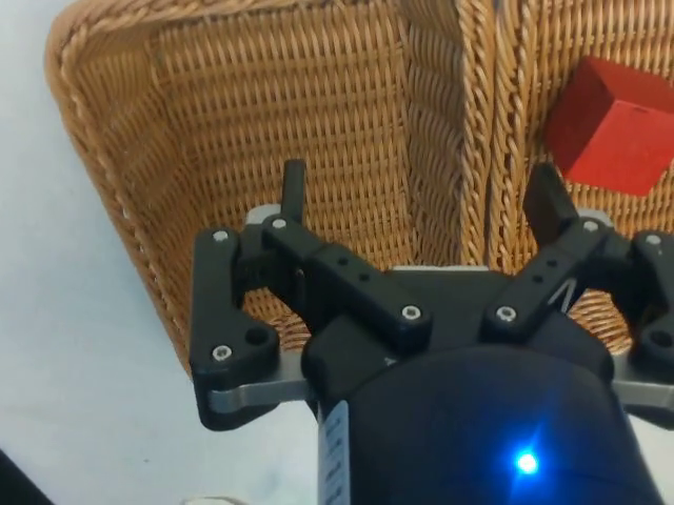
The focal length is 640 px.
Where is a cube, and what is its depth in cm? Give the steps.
Position in the image: (611, 126)
Edges: (598, 186), (628, 67)
Size in the image = √((628 − 598)² + (186 − 67)²) = 123 px
True size ≈ 6.5 cm
Depth = focal length × true size / size in the image = 640 × 6.5 / 123 = 33.8 cm
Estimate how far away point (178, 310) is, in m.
0.394
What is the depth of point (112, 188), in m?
0.325
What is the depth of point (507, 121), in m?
0.312
